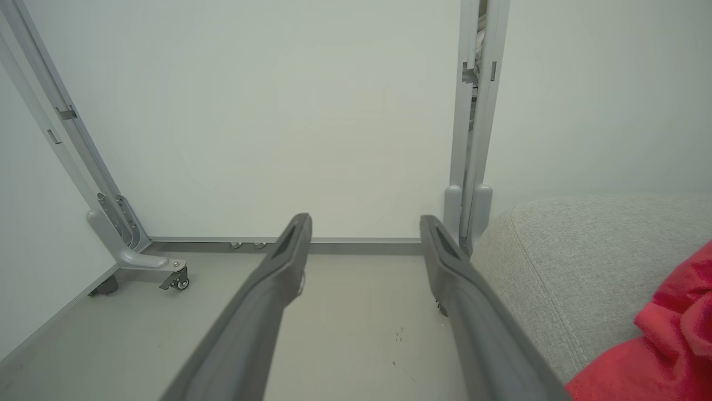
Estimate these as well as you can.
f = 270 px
Q: Please tell me the depth of the point at x=602, y=174 as seen from the camera.
A: It's about 60.7 cm away.
Q: Please report the distance between the lens and the point at x=345, y=344.
A: Its depth is about 61.6 cm.
Q: The point at x=285, y=350 is how far from the camera?
A: It's about 61.8 cm away.
Q: The point at x=556, y=285 and the point at x=574, y=62: which is further from the camera?
A: Looks like the point at x=574, y=62.
Q: What's the length of the vector from the point at x=556, y=285 to the point at x=285, y=350?
A: About 55.9 cm.
